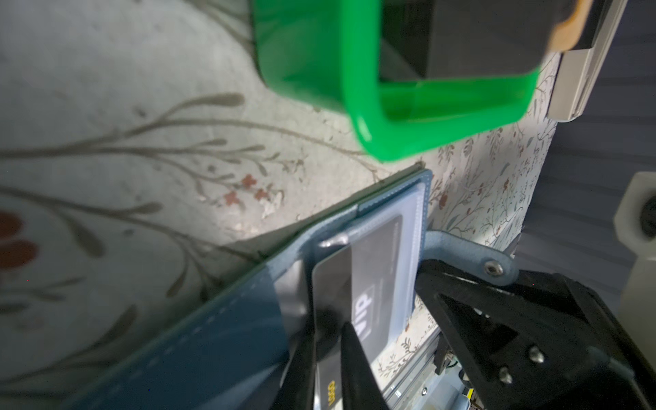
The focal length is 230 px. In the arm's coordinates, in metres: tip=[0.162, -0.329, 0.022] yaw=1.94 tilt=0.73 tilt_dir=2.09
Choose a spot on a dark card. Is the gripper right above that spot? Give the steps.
Dark card: pixel (369, 284)
Where the gripper would land: (326, 338)
Gap right in the image ≈ 0.025 m
Gap up in the image ≈ 0.013 m
Image right, in the arm's axes = (cos(yaw), sin(yaw)) = (cos(1.94), sin(1.94)) = (-0.361, 0.933)
Image up, in the arm's axes = (-sin(yaw), cos(yaw)) = (-0.933, -0.361)
Move = gap right * image right + gap up * image up = 0.025 * (-0.361, 0.933) + 0.013 * (-0.933, -0.361) = (-0.021, 0.019) m
Goal = tip + move = (0.162, -0.329) + (-0.021, 0.019) = (0.141, -0.310) m
Length of the move = sqrt((-0.021)^2 + 0.019^2) = 0.028 m
Lined up (within 0.02 m)? 0.028 >= 0.02, so no
